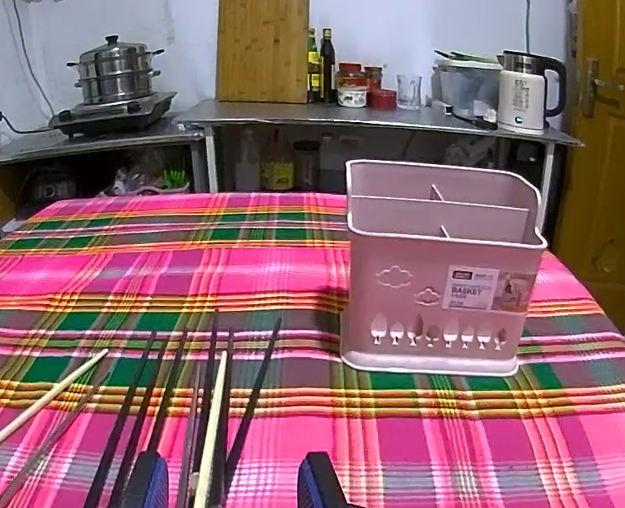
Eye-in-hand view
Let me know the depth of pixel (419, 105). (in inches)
67.6 in
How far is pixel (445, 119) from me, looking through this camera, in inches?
60.1 in
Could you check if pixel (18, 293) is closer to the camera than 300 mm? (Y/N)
N
